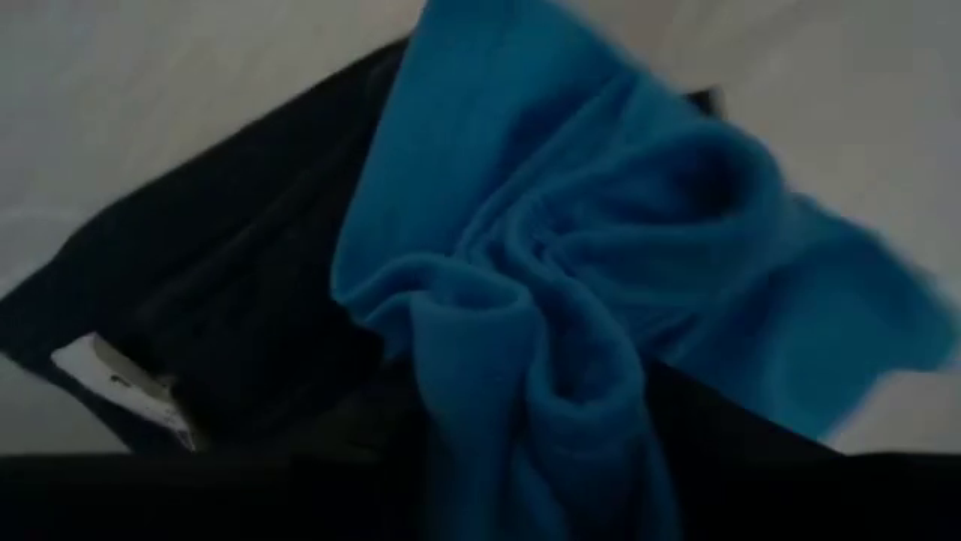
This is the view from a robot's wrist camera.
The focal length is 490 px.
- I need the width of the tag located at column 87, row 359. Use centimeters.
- Around 1.2 cm across.
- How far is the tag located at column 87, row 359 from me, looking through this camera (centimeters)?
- I'd say 13.8 cm.
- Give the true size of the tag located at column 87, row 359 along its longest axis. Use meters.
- Somewhere around 0.045 m.
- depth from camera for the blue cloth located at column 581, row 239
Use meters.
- About 0.115 m.
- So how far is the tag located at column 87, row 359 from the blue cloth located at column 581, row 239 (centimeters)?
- 14.2 cm or so.
